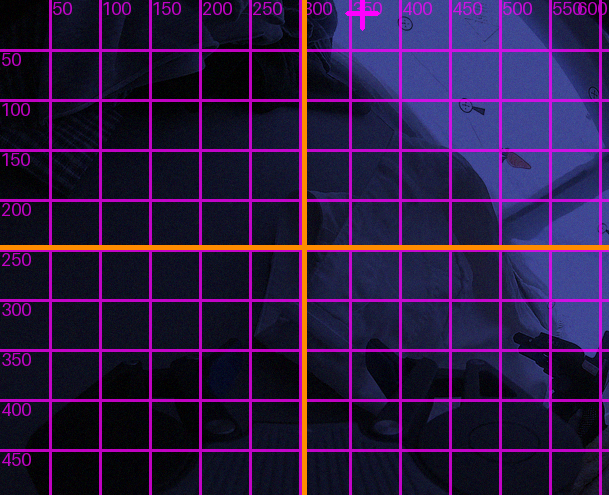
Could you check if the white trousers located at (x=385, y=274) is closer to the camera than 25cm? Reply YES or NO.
YES
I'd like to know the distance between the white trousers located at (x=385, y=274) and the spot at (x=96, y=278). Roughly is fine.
about 19cm
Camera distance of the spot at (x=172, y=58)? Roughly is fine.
about 13cm
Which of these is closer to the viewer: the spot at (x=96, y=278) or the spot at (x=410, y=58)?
the spot at (x=96, y=278)
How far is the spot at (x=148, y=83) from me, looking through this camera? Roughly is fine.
about 13cm
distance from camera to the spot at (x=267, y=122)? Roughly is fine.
about 29cm
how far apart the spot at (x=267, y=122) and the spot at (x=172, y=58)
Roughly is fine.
about 17cm
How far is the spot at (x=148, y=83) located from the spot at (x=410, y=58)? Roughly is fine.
about 48cm
